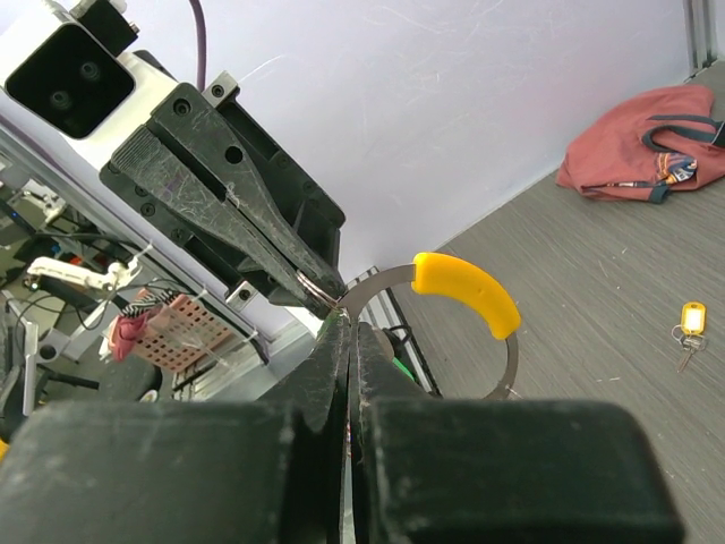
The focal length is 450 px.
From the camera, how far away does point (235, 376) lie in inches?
37.85

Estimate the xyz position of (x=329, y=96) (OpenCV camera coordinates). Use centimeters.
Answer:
(-4.5, -29.4, 72.5)

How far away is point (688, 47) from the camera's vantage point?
79.7cm

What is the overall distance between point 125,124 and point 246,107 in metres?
0.544

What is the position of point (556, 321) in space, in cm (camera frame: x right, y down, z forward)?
(28.1, 6.2, 62.2)

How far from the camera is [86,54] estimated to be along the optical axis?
18.7 centimetres

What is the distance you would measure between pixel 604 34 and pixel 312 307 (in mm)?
851

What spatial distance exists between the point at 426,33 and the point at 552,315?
477mm

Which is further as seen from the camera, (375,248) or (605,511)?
(375,248)

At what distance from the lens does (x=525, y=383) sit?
0.590 meters

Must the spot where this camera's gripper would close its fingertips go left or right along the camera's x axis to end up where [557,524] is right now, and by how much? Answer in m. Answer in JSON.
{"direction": "right", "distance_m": 0.016}

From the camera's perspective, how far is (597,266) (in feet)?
2.100

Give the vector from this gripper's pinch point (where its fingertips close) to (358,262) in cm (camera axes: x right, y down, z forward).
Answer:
(0.7, -4.8, 76.7)

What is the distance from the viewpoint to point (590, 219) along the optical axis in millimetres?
701

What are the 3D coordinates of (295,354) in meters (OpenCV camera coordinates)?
(-0.124, 0.156, 0.901)

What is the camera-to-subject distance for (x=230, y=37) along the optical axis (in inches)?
25.46

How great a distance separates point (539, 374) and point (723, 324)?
20.9 centimetres

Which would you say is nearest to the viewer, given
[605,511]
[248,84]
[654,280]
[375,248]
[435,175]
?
[605,511]

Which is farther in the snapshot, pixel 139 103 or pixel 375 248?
pixel 375 248

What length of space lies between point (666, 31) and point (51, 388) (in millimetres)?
2830

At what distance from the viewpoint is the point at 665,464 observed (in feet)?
1.476

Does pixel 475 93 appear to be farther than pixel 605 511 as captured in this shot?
Yes

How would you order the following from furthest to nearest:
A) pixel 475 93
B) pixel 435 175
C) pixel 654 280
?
1. pixel 435 175
2. pixel 475 93
3. pixel 654 280

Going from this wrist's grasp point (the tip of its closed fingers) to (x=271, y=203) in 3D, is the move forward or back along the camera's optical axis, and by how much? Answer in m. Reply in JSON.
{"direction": "forward", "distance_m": 0.031}

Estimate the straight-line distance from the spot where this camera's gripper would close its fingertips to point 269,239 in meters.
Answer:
0.052

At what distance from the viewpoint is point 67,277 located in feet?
4.101

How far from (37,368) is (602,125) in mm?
961
